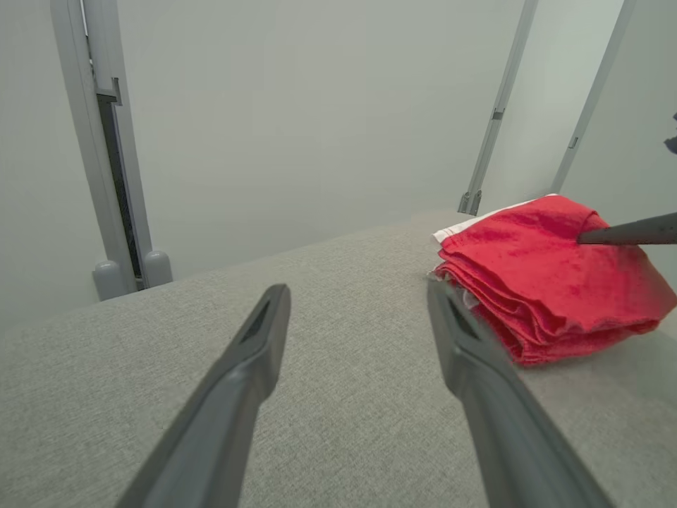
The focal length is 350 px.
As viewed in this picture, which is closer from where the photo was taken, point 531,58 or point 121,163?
point 121,163

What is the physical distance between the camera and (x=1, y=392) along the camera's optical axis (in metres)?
0.204

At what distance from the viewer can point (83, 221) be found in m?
0.520

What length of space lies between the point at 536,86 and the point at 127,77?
1.100 meters

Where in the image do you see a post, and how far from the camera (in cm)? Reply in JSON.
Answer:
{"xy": [120, 177], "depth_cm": 53.2}

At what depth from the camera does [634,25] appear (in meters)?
0.775

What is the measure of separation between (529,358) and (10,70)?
610 mm

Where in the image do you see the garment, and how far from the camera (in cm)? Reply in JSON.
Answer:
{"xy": [549, 275], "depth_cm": 26.9}

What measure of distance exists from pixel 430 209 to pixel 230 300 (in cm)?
86.4

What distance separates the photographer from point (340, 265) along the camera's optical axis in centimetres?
37.8

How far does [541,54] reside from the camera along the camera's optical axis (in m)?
0.990

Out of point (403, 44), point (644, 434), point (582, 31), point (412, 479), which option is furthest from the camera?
point (582, 31)

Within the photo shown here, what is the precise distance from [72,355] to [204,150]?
42.0cm

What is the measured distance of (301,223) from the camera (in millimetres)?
777

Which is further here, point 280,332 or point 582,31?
point 582,31

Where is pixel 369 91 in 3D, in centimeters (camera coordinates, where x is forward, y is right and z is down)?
(72.9, 6.5, -33.8)

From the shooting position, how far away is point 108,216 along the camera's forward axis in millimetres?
541

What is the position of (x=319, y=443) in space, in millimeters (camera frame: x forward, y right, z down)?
(185, -11, 103)

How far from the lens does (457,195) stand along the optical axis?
3.672ft
